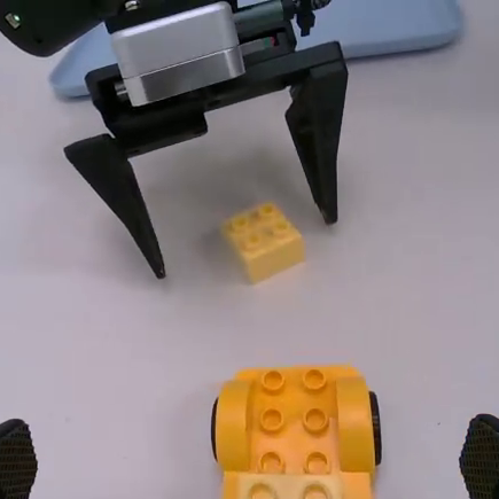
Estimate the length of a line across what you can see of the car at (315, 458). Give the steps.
True span ≈ 5.8 cm
Opposite edges: (215, 458), (380, 458)
Apparent span = 380 − 215 = 165 px
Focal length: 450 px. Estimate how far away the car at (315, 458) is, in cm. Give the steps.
Depth = focal length × true span / apparent span = 450 × 5.8 / 165 = 15.8 cm
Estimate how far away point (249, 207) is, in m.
0.282
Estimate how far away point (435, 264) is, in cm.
22.8
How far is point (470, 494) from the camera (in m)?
0.092
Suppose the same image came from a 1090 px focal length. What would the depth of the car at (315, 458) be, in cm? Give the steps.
Depth = focal length × true span / apparent span = 1090 × 5.8 / 165 = 38.3 cm
